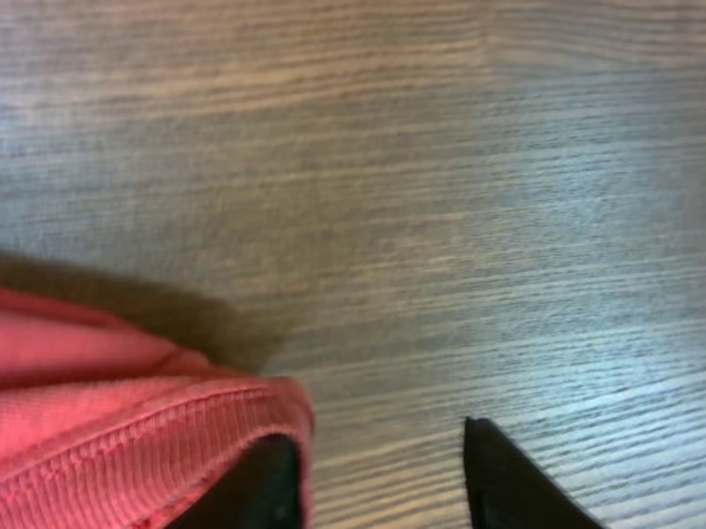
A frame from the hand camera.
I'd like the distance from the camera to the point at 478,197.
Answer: Roughly 156mm.
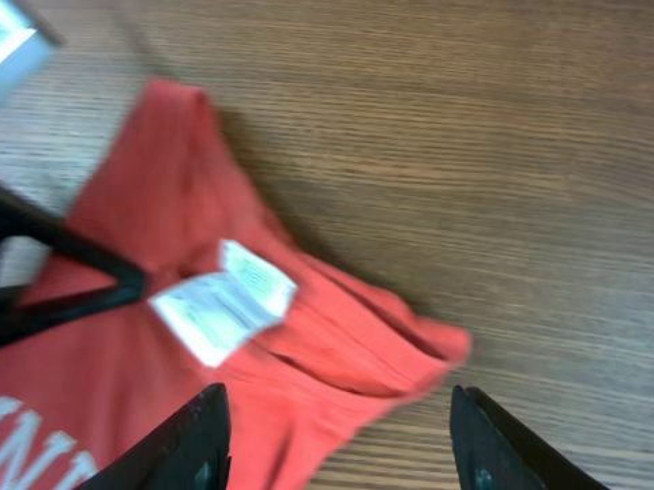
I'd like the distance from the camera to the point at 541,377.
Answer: Roughly 209mm.
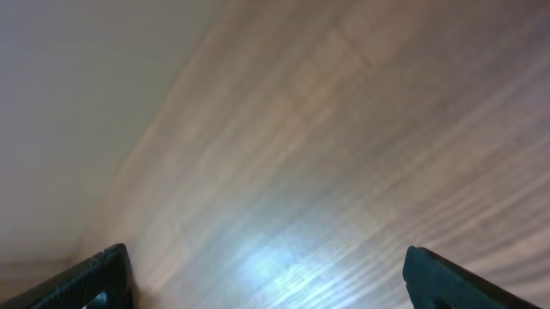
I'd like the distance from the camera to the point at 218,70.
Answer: Roughly 575mm.
